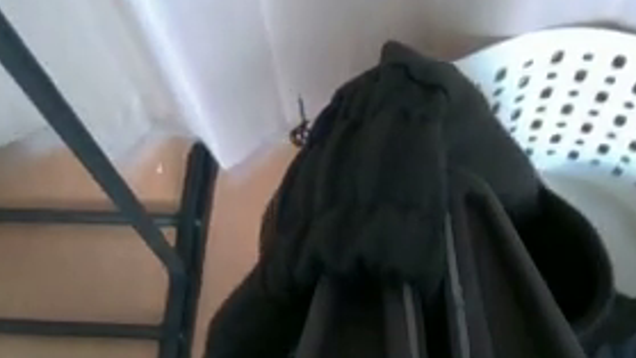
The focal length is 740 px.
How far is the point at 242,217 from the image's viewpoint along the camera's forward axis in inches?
43.33

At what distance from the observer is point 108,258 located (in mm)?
1086

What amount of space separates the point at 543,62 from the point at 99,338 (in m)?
0.690

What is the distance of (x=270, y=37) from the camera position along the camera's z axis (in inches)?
36.76

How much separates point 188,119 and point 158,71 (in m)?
0.141

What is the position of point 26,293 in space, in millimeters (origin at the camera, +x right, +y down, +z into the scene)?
(-414, 163, 1070)

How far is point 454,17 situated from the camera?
2.735 ft

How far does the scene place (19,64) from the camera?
1.868ft

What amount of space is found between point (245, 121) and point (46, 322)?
0.391 meters

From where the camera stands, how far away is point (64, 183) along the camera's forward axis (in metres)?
1.144

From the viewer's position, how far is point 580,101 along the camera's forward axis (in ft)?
2.982

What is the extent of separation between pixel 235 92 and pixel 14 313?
0.448m

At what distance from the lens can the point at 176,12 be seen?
804 mm

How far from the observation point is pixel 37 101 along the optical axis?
61.3cm

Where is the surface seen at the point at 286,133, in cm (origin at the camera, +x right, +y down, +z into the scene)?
(-4.7, -6.8, 113.8)

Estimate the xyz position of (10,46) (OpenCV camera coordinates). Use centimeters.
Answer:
(-22.2, -9.5, 55.3)
